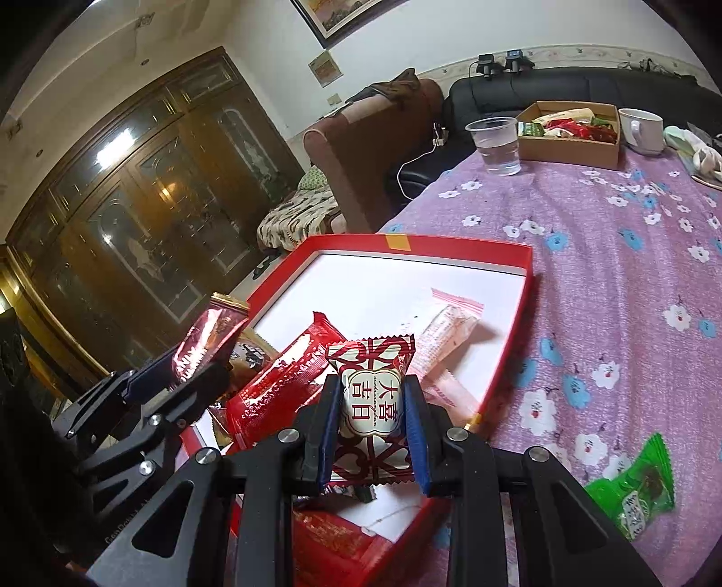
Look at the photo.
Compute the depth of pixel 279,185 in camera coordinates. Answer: approximately 286.2 centimeters
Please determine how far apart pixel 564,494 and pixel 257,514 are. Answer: approximately 7.8 centimeters
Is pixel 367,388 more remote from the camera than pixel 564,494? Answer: yes
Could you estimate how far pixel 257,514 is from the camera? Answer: approximately 4.7 centimeters
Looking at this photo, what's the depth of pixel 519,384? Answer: approximately 13.8 centimeters
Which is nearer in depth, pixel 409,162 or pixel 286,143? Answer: pixel 409,162
